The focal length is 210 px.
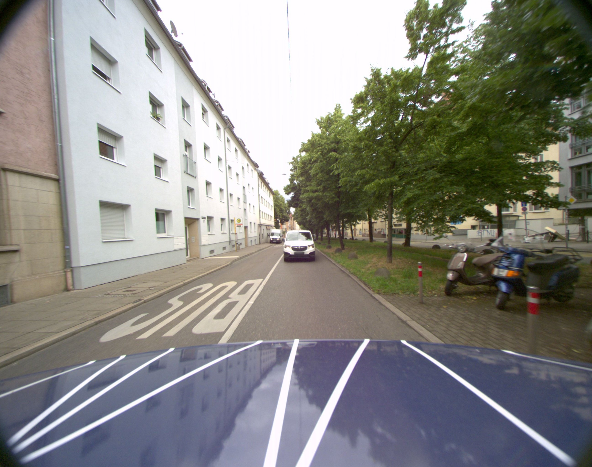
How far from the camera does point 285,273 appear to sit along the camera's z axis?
29.4ft

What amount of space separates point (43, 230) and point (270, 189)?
44721 millimetres

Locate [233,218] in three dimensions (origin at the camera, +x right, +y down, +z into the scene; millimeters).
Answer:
(-6717, -1880, 22119)

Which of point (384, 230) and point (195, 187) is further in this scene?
point (384, 230)

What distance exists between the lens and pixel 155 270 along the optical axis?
983cm

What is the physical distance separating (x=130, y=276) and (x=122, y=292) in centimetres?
223

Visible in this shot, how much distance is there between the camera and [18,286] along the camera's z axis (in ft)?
17.3

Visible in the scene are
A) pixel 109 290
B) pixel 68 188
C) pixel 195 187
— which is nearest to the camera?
pixel 68 188

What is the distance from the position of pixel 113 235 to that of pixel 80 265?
5.93ft

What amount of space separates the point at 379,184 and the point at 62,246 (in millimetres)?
9943

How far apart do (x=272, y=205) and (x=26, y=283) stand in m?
48.8

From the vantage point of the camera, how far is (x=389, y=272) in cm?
758

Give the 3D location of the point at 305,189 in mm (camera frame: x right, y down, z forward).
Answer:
(894, -4718, 21267)

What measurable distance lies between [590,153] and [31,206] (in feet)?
85.2

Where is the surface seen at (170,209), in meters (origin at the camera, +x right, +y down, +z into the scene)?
(-6.79, -1.39, 11.14)

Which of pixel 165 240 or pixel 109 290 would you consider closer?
pixel 109 290

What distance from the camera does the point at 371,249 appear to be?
14357mm

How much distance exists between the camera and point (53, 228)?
6.12 metres

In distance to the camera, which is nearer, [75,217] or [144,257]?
[75,217]

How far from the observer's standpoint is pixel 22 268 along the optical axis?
5413 mm

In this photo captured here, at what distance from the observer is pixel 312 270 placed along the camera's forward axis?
9161 mm

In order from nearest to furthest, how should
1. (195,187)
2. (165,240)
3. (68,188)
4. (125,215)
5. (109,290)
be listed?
(68,188)
(109,290)
(125,215)
(165,240)
(195,187)

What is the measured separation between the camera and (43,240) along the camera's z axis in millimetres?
5863
